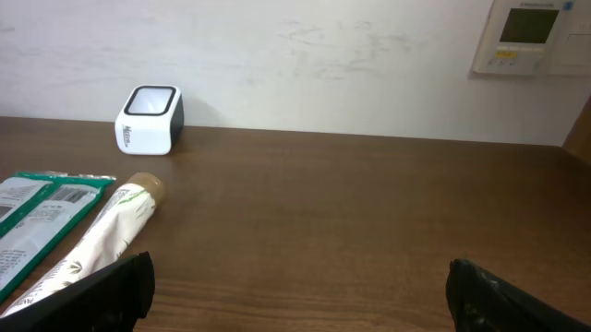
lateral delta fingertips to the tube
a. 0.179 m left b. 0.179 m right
a
